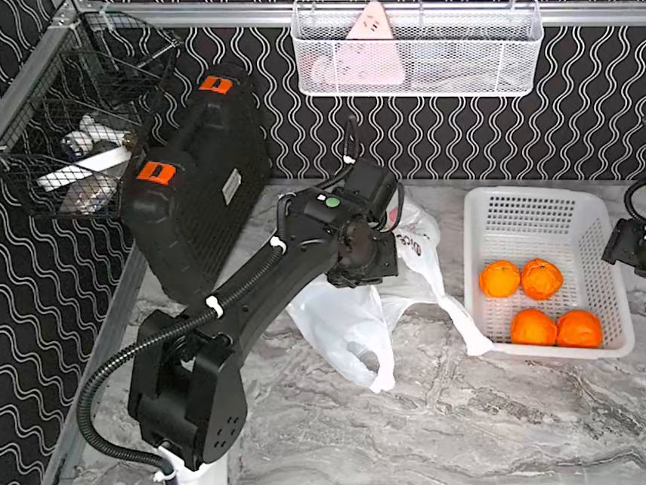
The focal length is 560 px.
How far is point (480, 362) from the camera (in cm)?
96.6
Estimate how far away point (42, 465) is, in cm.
88.8
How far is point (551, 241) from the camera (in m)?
1.11
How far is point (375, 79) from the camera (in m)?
0.91
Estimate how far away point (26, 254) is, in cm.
84.2
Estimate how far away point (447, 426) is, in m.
0.90
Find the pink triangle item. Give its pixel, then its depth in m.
(369, 55), 0.880 m
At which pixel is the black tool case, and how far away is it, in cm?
(189, 206), 89.8 cm
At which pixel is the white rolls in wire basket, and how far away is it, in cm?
(97, 153), 76.4 cm
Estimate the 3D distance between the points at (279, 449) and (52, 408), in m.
0.38
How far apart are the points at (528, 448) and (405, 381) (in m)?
0.22
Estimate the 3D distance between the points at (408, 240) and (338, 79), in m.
0.28
